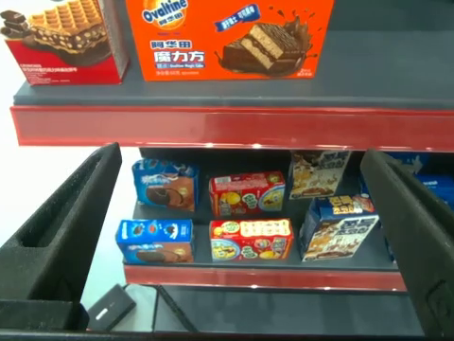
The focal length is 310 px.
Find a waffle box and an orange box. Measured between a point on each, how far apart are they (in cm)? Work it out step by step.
Waffle box: pixel (56, 34), depth: about 24.5 cm
Orange box: pixel (232, 39), depth: about 25.1 cm
Difference across the image: about 14.2 cm
Depth difference = 25.1 - 24.5 = 0.6 cm
Distance = sqrt(difference across the image^2 + depth difference^2) = sqrt(14.2^2 + 0.6^2) = 14.2 cm
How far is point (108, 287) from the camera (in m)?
1.032
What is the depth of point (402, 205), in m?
0.099
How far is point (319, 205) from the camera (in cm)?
49.0
